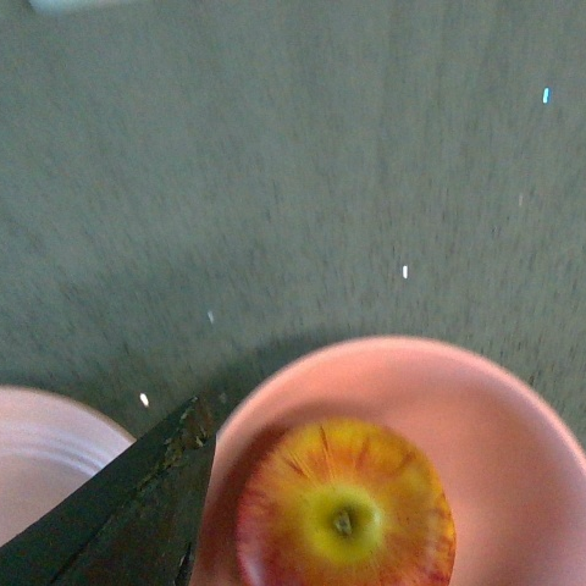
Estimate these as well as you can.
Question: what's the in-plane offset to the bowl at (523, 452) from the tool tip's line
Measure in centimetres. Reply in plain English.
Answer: In the plane perpendicular to the gripper's axis, the tool must move to align with the bowl at (523, 452) by 4.8 centimeters to the right and 6.3 centimeters down.

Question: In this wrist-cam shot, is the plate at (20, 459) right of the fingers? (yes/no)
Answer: No.

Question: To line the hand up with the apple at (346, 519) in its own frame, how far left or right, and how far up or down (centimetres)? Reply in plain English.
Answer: The alignment correction needed for the apple at (346, 519) in gripper coordinates is 1.3 centimeters to the left and 5.5 centimeters down.

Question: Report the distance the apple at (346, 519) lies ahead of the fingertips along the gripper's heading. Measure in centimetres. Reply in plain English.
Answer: Along the gripper's pointing direction, the apple at (346, 519) lies ahead of the fingertips by 1.2 centimeters.

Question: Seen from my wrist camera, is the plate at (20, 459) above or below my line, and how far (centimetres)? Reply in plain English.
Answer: Viewed through the wrist-mounted camera, the plate at (20, 459) is displaced vertically from the gripper's boresight by 8.2 centimeters down.

